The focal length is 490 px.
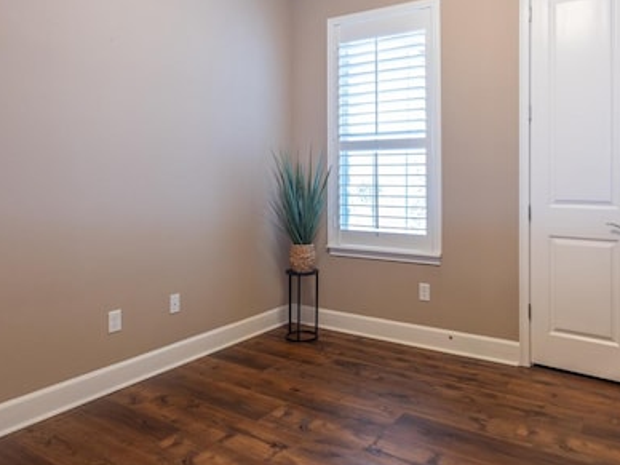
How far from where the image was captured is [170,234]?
314cm

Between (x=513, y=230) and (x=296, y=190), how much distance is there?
1.55m

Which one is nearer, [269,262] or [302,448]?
[302,448]

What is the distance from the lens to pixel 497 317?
306 centimetres

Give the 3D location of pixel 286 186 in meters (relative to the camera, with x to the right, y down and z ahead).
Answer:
(-0.16, -0.35, 3.62)

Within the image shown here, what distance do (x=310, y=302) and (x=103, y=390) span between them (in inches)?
63.4

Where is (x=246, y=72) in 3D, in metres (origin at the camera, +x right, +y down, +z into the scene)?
(-0.45, -1.17, 3.54)

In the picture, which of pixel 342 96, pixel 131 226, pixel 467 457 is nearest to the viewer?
pixel 467 457

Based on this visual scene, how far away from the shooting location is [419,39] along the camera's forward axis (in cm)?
321

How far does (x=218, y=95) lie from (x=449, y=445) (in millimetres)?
2535

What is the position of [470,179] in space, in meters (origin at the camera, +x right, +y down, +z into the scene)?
(1.06, -0.35, 3.09)

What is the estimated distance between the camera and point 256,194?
3.68 m

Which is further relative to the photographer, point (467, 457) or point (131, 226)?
point (131, 226)

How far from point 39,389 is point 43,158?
1.12 m

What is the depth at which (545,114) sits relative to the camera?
9.03 feet

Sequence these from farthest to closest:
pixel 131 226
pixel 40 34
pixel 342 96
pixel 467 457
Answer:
pixel 342 96 > pixel 131 226 > pixel 40 34 > pixel 467 457

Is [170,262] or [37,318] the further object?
[170,262]

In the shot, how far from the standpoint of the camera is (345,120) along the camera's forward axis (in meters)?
3.66

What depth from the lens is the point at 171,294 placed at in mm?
3191

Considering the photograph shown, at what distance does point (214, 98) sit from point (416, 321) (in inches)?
81.6

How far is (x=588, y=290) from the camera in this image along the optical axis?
272 cm

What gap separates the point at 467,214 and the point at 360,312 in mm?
1127

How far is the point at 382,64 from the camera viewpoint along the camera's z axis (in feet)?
11.2
